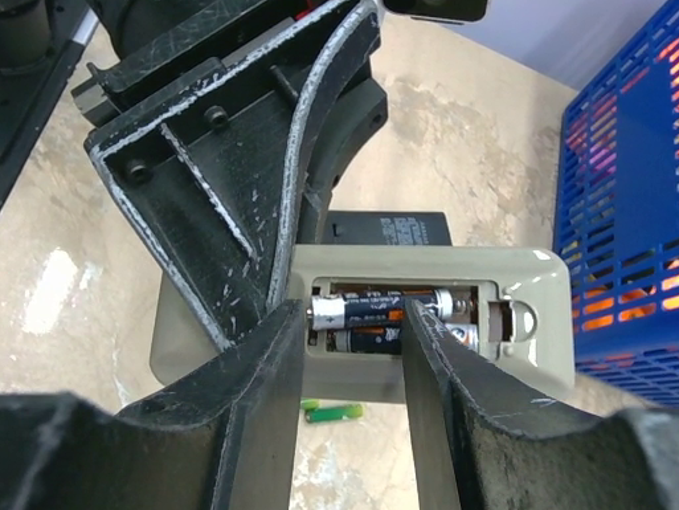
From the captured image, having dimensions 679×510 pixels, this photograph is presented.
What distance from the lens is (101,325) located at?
366 millimetres

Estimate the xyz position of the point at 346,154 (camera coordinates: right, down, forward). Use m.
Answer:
(0.003, -0.040, 0.206)

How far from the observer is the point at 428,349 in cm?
10.3

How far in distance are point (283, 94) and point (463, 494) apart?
0.13 metres

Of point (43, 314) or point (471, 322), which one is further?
point (43, 314)

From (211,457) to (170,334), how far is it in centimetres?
11.5

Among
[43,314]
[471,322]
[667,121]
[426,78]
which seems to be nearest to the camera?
[471,322]

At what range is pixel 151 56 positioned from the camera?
0.523 feet

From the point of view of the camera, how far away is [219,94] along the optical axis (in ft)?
0.52

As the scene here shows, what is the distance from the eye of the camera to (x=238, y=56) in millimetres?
160

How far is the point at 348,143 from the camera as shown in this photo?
0.20 meters

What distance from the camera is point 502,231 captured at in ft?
1.73

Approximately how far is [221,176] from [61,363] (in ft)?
0.84

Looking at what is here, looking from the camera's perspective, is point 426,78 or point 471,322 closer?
point 471,322

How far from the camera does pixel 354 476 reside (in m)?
0.39

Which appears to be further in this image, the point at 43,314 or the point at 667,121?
the point at 667,121

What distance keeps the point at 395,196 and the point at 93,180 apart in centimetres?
25.8

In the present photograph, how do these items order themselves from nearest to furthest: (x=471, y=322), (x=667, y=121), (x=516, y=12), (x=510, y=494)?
1. (x=510, y=494)
2. (x=471, y=322)
3. (x=667, y=121)
4. (x=516, y=12)

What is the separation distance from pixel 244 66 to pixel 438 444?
12.3 centimetres

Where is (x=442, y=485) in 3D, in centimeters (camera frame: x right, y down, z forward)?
(1.6, 3.5, 7.8)

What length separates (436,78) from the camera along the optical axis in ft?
1.87

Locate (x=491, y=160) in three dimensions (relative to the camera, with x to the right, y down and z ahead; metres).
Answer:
(0.165, -0.102, 0.557)

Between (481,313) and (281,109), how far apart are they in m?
0.09
